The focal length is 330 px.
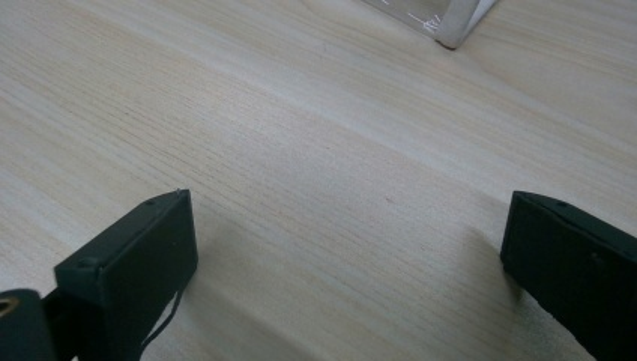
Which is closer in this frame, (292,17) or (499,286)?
(499,286)

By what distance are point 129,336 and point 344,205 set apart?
6.6 cm

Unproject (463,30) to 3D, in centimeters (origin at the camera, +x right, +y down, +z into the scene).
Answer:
(5.9, -6.0, 13.1)

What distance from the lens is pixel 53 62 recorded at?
13.5cm

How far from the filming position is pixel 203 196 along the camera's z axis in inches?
4.20

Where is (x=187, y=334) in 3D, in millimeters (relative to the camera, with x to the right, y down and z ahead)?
(-36, 42, 88)

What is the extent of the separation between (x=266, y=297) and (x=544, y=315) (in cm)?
7.8

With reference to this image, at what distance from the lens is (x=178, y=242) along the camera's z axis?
2.92 inches

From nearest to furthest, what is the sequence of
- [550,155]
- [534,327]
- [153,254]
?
[153,254] → [534,327] → [550,155]

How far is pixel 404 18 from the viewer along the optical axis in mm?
145

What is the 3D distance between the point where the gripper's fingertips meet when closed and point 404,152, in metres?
0.03

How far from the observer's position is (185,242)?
0.08m

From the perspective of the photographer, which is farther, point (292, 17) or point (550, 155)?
point (292, 17)

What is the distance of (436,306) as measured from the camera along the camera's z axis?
91 millimetres

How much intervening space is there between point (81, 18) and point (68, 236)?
0.348ft

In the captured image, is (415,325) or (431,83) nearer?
(415,325)

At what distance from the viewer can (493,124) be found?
4.69 inches

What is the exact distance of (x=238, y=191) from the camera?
10.7 cm

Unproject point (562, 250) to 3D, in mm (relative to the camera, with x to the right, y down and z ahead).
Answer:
(51, 14, 67)

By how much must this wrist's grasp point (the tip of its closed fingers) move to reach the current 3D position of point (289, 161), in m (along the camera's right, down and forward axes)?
(-0.019, -0.013, 0.000)

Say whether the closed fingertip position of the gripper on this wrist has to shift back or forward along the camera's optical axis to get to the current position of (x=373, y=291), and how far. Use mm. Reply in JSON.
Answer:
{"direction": "back", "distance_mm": 19}

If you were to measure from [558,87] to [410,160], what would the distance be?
7.0 centimetres

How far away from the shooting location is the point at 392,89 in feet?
0.42

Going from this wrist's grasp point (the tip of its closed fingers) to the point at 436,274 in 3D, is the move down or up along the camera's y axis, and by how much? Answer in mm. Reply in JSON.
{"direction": "down", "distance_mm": 21}

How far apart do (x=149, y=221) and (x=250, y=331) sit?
43 mm

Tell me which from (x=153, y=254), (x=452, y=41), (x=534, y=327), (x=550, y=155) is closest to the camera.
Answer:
(x=153, y=254)

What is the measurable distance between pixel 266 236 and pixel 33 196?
79 millimetres
